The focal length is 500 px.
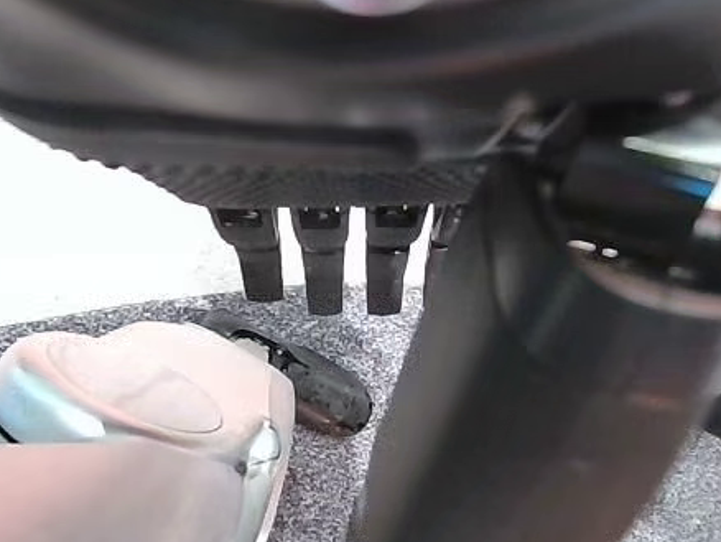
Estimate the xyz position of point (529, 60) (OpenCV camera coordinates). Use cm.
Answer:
(1.6, -2.0, 5.3)

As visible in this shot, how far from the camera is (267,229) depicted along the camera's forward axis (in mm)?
154

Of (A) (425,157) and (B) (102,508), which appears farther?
(B) (102,508)

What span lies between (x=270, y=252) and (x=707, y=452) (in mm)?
650

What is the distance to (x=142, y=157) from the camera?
0.067 meters

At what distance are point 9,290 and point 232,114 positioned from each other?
1.577ft

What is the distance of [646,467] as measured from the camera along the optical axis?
0.060 metres

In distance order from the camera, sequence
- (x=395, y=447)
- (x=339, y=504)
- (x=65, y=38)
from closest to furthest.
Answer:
(x=65, y=38) → (x=395, y=447) → (x=339, y=504)

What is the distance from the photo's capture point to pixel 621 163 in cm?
5.8

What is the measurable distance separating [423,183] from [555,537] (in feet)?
0.175

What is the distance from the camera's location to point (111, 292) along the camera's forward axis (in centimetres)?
45.7

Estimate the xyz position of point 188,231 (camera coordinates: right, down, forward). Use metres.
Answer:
(-0.166, -0.037, 0.485)

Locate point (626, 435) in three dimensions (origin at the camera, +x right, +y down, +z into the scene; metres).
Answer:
(0.031, 0.019, 0.058)

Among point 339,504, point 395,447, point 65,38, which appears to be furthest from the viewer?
point 339,504

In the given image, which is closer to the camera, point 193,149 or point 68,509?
point 193,149

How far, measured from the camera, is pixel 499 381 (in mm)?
59

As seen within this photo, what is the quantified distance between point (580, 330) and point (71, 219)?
50.0cm

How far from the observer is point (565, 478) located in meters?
0.061

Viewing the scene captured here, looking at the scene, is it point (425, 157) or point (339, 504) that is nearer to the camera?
point (425, 157)

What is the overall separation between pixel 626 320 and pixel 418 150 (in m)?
0.030

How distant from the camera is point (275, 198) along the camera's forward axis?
0.303 feet

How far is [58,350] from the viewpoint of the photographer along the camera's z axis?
0.163 meters

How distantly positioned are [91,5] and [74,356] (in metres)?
0.143
